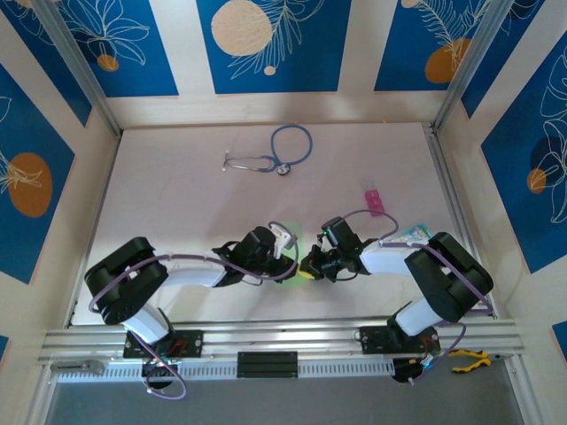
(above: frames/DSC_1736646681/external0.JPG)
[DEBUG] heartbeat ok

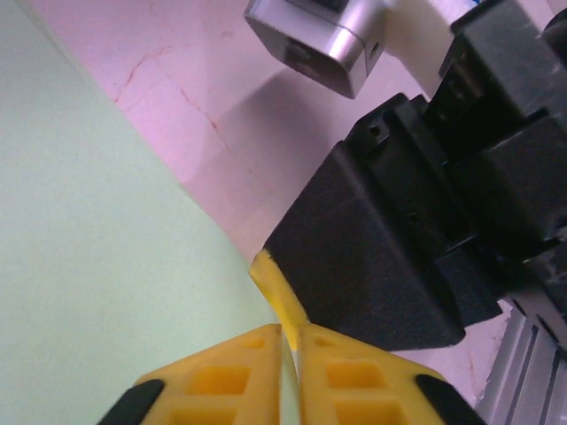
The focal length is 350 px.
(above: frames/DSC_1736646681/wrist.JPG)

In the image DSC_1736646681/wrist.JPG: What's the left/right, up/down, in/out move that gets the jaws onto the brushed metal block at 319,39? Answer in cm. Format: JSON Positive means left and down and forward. {"left_cm": -0.9, "down_cm": -7.3, "forward_cm": 4.8}
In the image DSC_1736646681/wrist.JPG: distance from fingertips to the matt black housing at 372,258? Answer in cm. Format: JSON {"estimate_cm": 3.2}
